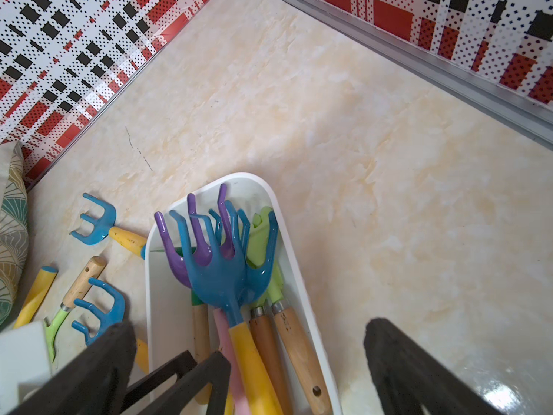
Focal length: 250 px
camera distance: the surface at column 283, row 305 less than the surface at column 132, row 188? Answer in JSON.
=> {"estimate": true}
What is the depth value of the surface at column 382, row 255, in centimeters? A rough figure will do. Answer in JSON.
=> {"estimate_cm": 26}
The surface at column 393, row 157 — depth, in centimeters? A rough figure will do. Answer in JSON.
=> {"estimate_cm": 29}
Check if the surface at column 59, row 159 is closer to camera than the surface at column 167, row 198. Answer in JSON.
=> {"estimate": false}
